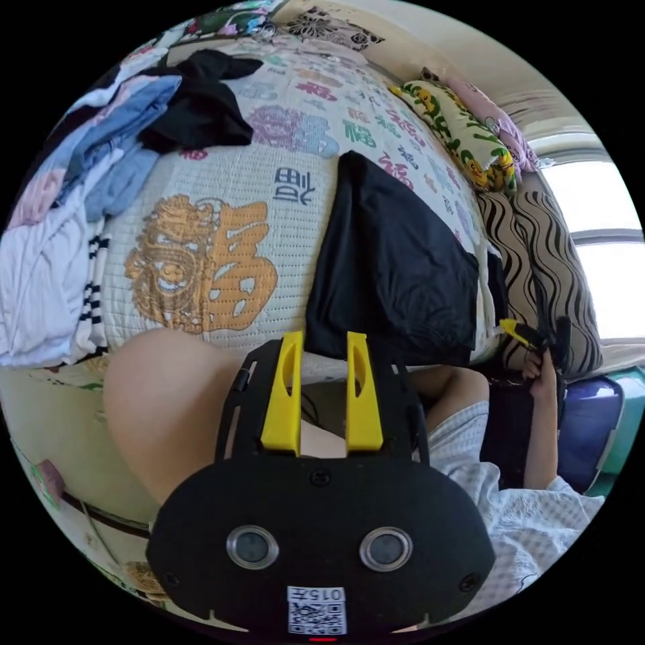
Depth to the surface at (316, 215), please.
Depth: 10 inches.
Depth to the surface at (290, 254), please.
Depth: 9 inches.
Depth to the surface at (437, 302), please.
Depth: 14 inches.
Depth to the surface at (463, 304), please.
Depth: 17 inches.
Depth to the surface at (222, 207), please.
Depth: 8 inches.
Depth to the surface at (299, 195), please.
Depth: 9 inches.
